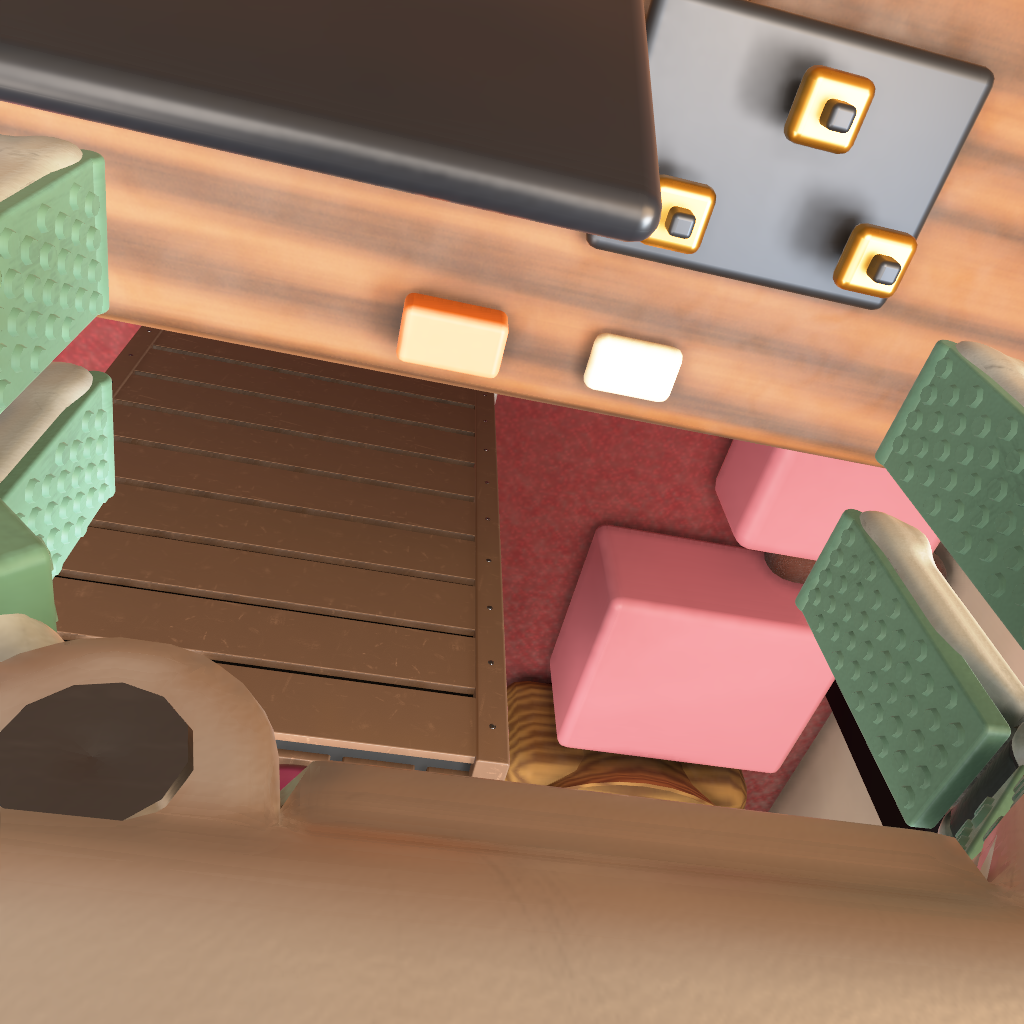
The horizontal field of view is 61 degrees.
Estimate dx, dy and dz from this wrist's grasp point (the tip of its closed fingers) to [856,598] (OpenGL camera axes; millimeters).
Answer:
(53, -27, -4)

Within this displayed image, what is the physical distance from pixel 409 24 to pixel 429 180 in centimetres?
4.8

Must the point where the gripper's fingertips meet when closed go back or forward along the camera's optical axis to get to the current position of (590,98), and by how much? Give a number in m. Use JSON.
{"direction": "forward", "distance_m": 0.064}

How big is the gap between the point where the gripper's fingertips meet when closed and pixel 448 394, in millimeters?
1131

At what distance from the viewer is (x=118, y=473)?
92.6 centimetres

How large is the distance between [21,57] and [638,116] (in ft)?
0.401

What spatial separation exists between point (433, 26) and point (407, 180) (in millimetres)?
49

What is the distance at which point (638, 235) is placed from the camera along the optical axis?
180 millimetres

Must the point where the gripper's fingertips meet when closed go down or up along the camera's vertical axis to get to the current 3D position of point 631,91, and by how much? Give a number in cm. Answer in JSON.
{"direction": "up", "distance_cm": 8.2}

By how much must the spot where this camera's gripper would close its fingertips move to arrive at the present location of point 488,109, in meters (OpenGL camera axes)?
(-0.005, 0.069, -0.052)

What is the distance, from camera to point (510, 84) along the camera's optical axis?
0.188 metres

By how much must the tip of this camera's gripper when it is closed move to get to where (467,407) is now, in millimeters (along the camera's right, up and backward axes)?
(-63, 135, -1110)

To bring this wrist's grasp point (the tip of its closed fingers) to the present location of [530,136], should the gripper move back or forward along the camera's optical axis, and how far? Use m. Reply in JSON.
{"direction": "forward", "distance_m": 0.050}

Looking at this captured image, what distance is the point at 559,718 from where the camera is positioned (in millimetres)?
1668

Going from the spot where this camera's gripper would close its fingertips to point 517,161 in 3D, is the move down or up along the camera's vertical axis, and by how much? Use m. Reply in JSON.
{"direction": "up", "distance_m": 0.055}

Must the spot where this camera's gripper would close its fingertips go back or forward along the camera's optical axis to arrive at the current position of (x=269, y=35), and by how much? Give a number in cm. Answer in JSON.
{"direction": "forward", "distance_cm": 4.9}

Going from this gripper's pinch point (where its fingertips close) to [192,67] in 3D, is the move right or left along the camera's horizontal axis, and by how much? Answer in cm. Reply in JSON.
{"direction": "left", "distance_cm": 6.1}

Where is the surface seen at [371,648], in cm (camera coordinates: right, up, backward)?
(-13.0, -12.6, -80.2)

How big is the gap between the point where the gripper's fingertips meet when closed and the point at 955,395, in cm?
6.1

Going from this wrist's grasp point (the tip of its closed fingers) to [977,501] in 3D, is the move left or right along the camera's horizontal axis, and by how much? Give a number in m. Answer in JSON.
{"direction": "right", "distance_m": 0.059}
